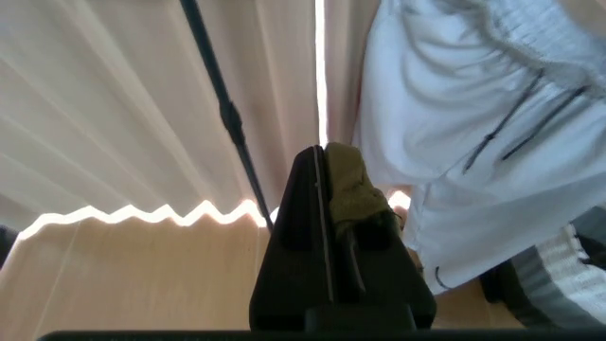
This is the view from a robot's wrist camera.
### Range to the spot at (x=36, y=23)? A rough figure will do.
Maybe 62 centimetres.

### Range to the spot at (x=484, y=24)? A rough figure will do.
Maybe 41 centimetres.

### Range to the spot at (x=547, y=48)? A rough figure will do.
Maybe 38 centimetres.

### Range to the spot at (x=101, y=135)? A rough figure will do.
Maybe 92 centimetres.

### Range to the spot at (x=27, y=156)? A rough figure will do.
Maybe 102 centimetres.

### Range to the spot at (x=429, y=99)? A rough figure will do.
Maybe 57 centimetres.

